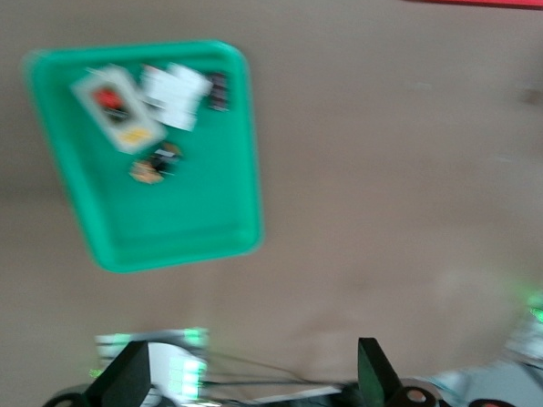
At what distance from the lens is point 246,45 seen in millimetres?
480

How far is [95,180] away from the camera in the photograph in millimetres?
523

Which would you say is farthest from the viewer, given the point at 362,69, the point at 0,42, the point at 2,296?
the point at 2,296

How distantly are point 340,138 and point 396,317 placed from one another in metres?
0.460

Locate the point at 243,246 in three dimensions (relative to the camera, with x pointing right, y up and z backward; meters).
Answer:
(-0.047, -0.074, -0.606)

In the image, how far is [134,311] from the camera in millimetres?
649

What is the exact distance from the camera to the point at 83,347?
66.6 centimetres

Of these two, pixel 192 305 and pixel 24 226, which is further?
pixel 192 305

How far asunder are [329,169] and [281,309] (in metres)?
0.308

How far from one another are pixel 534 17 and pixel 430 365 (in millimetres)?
795

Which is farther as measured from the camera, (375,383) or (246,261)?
(246,261)

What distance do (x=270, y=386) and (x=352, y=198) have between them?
50.4 cm

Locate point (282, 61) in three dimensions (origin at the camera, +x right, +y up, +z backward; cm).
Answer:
(1.6, 19.8, -49.7)

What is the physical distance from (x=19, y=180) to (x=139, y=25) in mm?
279

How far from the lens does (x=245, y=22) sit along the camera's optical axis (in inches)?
18.40

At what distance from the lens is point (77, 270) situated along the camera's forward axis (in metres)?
0.589

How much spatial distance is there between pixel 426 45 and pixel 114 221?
54.9 centimetres

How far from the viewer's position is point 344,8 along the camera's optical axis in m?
0.481

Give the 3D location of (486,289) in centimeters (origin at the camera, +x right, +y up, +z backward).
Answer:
(50.0, -20.2, -80.2)

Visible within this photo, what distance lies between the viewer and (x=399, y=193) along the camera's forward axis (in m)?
0.635

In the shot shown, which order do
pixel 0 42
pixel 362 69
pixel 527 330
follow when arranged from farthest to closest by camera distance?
pixel 527 330 > pixel 362 69 > pixel 0 42

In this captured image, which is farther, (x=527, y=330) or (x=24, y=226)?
(x=527, y=330)

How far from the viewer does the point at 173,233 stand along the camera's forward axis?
0.590 metres
